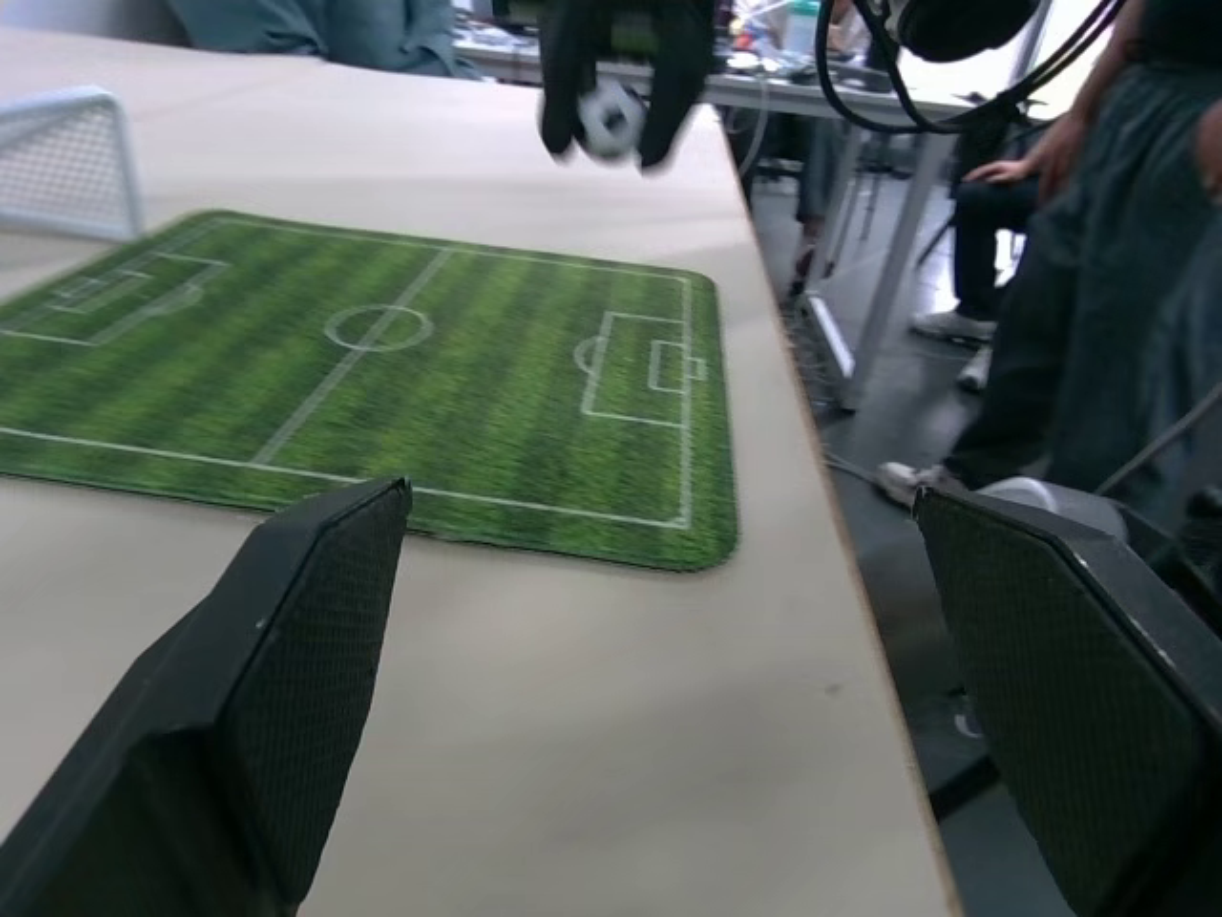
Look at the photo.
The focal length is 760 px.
If this image were rotated 180 degrees, on which side of the goal would the soccer ball be, left or right?
Answer: Left
If a crop mistakenly cut the goal out of the photo, which half was removed, left or right?
Answer: Left
